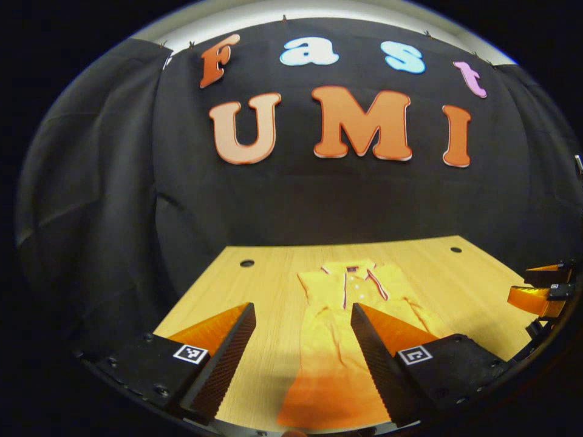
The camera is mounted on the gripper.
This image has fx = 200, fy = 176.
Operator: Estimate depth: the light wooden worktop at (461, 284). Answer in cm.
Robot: Around 37.5 centimetres.
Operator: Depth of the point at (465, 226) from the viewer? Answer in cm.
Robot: Around 62.4 centimetres.
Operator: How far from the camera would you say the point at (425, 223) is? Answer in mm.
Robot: Around 698 millimetres.
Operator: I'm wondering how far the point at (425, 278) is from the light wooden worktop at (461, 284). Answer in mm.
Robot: Around 128 millimetres.
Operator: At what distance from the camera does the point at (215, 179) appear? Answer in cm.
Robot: Around 75.5 centimetres.
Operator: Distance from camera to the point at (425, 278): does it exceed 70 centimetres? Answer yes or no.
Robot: No.
